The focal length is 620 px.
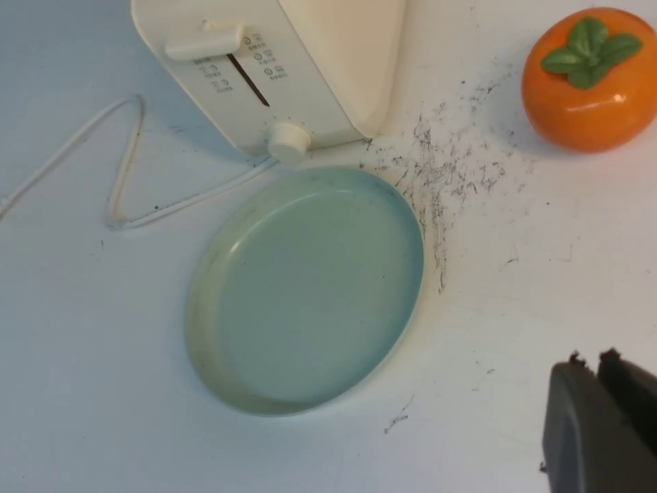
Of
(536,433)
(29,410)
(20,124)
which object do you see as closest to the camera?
(536,433)

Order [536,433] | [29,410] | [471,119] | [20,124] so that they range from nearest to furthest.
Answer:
1. [536,433]
2. [471,119]
3. [29,410]
4. [20,124]

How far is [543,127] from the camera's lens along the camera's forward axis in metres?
0.366

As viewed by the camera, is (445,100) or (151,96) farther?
(151,96)

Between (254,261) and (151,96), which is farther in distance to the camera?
(151,96)

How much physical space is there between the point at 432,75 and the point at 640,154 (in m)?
0.174

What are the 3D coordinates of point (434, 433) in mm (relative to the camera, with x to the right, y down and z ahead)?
(60, 106, 350)

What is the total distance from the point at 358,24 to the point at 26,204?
1.482 feet

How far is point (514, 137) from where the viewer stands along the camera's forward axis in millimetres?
420

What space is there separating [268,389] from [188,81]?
21.4 cm

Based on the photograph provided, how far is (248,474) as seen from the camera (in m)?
0.396

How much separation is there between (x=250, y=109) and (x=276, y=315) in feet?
0.481

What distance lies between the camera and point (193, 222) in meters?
0.538

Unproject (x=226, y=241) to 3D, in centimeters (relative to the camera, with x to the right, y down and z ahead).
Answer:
(-7.9, -0.4, 48.5)

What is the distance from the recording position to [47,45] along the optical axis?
2.833 feet

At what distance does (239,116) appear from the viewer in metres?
0.454

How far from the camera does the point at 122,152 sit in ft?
2.110

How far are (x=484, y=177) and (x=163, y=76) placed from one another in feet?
1.329

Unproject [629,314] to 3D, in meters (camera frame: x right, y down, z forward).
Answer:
(0.162, 0.037, 0.330)

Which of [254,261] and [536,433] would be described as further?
[254,261]

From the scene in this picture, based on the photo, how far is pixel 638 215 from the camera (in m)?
0.354

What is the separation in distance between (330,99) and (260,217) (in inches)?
4.57

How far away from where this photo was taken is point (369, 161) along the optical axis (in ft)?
1.553
